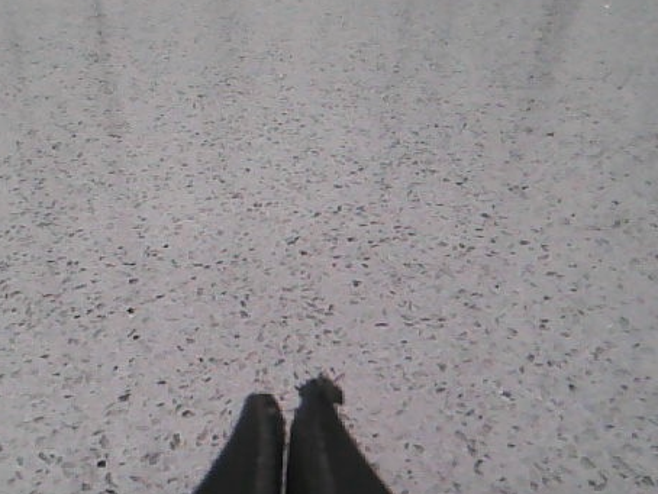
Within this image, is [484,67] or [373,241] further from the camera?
[484,67]

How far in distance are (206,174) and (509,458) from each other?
0.509 ft

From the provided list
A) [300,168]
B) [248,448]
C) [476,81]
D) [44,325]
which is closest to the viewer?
[248,448]

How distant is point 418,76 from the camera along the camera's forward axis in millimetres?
353

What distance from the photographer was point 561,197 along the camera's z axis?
26.2 cm

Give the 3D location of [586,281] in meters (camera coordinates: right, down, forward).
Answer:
(0.078, 0.010, 0.222)

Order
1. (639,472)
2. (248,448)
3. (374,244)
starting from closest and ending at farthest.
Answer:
(248,448)
(639,472)
(374,244)

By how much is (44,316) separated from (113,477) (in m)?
0.06

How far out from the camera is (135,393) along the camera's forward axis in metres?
0.18

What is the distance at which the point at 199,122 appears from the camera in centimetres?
30.7

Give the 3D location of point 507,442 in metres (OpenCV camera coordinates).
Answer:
(0.042, 0.046, 0.171)

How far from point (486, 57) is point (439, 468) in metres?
0.26

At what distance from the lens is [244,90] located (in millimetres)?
335

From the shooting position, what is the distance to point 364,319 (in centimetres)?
20.5

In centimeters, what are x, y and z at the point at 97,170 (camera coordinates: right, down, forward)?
(-8.9, -3.0, 27.0)

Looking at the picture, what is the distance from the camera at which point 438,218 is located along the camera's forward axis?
24.9 cm

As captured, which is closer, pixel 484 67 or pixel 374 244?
pixel 374 244

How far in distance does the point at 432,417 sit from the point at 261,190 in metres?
0.12

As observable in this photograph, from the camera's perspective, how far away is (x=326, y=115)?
0.32 meters

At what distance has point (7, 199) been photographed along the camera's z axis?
0.828ft

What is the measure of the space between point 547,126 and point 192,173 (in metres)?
0.15

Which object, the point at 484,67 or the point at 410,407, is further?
the point at 484,67

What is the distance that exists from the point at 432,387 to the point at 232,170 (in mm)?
128
